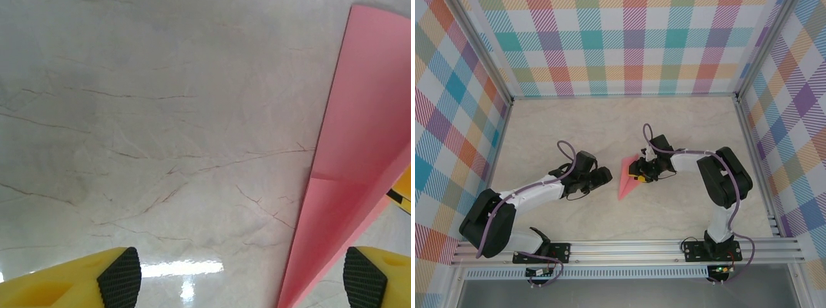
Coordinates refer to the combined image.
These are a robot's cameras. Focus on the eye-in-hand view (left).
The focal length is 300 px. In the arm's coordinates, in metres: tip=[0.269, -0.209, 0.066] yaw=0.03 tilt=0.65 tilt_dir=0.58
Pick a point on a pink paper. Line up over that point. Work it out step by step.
Pink paper: at (382, 131)
Where the gripper would land: (179, 215)
Error right in the picture ≈ 0.140 m
Error up in the picture ≈ 0.032 m
Picture right, in the arm's axes = (cos(yaw), sin(yaw)) = (cos(0.03), sin(0.03)) = (1.000, 0.030)
Picture up, in the arm's axes = (-sin(yaw), cos(yaw)) = (-0.030, 1.000)
Move = error right * picture right + error up * picture up = 0.140 * (1.000, 0.030) + 0.032 * (-0.030, 1.000) = (0.139, 0.036) m
Goal = tip + move = (0.269, -0.209) + (0.139, 0.036) = (0.408, -0.173) m
Distance to move = sqrt(0.139^2 + 0.036^2) = 0.144 m
Lined up before the move (within 0.02 m)? 0.144 >= 0.02, so no
